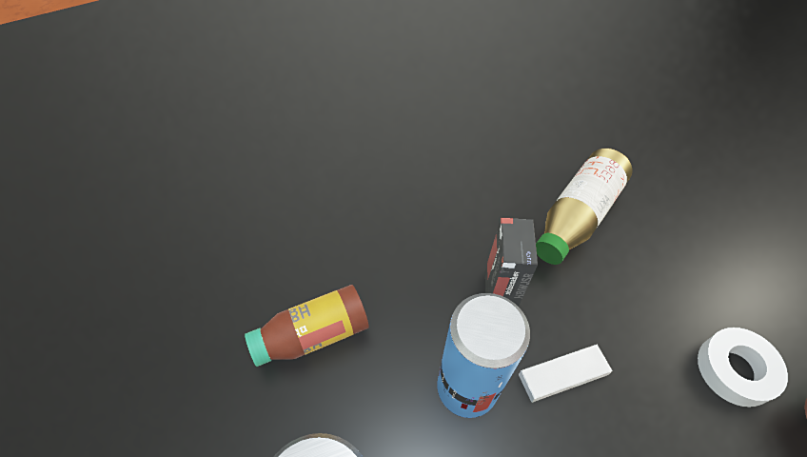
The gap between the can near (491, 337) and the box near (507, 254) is 4.9 cm.
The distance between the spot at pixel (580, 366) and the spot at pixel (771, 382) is 15.9 cm.
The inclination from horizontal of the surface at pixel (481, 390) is 90 degrees.
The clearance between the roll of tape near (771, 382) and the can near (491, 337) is 18.5 cm.
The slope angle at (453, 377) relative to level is 90 degrees.
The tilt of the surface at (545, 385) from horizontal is 0 degrees.
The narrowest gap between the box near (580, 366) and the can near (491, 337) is 2.1 cm.
